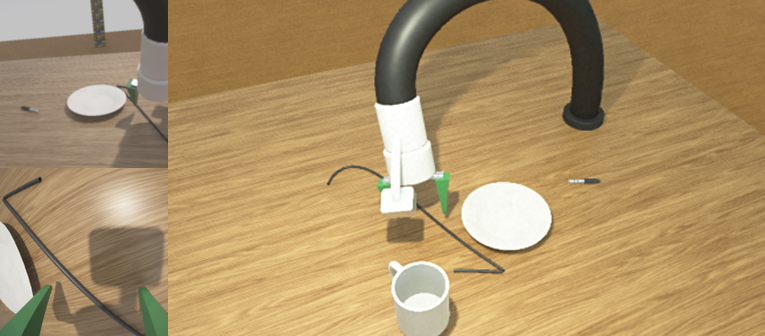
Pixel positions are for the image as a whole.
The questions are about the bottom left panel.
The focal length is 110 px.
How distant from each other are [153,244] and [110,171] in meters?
0.071

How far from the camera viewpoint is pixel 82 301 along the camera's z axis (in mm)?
109

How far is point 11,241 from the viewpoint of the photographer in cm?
10.5

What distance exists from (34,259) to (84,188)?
0.092m

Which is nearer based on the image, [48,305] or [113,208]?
[113,208]

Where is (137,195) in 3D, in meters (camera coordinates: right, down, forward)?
(0.040, -0.045, 0.070)

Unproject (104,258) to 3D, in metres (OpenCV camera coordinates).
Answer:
(0.017, 0.005, 0.091)

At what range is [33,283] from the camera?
0.431 ft

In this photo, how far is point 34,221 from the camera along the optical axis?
10.9 cm

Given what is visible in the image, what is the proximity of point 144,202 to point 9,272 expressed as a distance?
0.629ft

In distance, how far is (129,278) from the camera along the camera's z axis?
86 millimetres

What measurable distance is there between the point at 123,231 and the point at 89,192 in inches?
1.71

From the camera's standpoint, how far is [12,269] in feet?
0.453

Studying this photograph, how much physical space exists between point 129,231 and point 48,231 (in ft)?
0.249

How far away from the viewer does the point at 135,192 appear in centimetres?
7.0

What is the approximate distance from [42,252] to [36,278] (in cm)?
3.7

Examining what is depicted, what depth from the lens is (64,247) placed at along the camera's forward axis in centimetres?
10.2

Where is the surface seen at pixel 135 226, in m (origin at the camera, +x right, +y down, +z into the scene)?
(0.039, -0.020, 0.076)

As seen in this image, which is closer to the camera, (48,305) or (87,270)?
(87,270)

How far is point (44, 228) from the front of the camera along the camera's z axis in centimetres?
10.6
